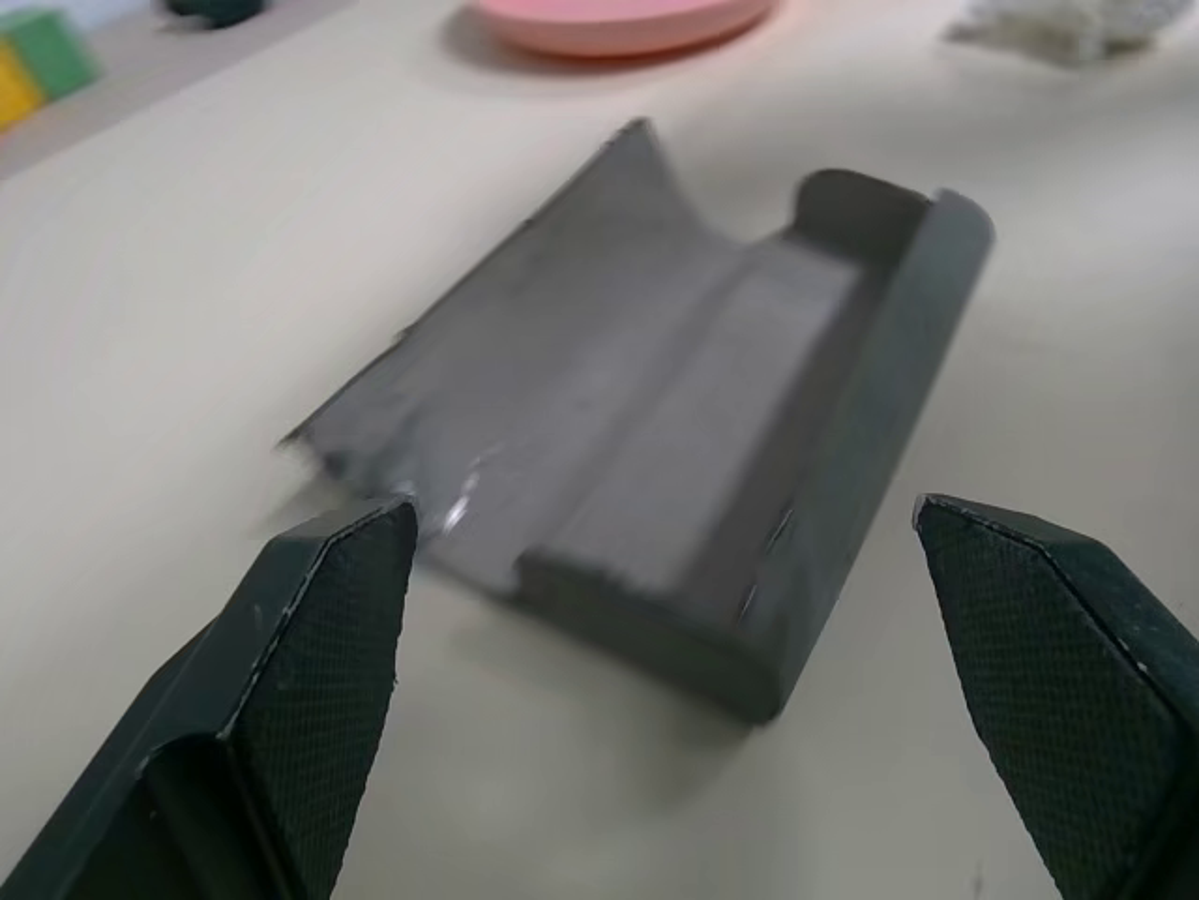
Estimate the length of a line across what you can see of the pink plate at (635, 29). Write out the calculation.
Real size ≈ 12.7 cm
Edges: (493, 29), (744, 29)
Size in the image = 744 - 493 = 251 px
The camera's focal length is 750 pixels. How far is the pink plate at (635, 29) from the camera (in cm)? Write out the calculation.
Depth = focal length × real size / size in the image = 750 × 12.7 / 251 = 37.9 cm
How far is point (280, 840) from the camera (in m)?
0.06
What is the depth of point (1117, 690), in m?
0.06
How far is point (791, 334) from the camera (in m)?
0.21
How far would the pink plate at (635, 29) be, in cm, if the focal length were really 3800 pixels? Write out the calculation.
Depth = focal length × real size / size in the image = 3800 × 12.7 / 251 = 192.3 cm
